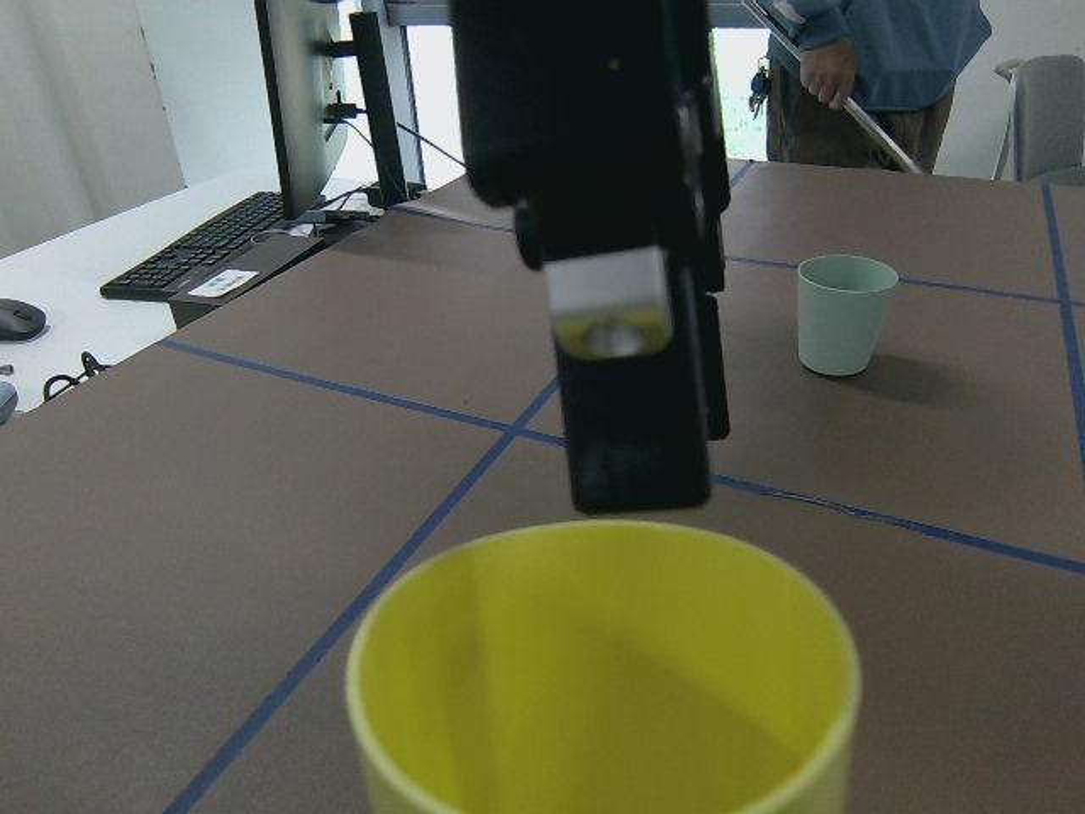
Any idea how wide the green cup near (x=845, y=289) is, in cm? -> 6.8
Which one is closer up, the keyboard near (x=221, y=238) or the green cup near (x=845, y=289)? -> green cup
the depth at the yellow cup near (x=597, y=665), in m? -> 0.135
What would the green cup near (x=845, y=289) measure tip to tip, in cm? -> 10.3
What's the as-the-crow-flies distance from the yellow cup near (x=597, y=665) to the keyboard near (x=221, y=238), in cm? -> 127.2
